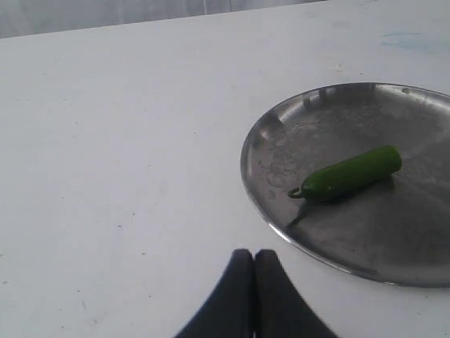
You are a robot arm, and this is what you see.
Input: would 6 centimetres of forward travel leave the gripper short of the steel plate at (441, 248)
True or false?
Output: true
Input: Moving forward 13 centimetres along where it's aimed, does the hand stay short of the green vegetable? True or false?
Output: true
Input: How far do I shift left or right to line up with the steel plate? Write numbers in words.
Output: thirteen centimetres right
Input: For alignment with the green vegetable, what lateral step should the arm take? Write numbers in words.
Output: eight centimetres right
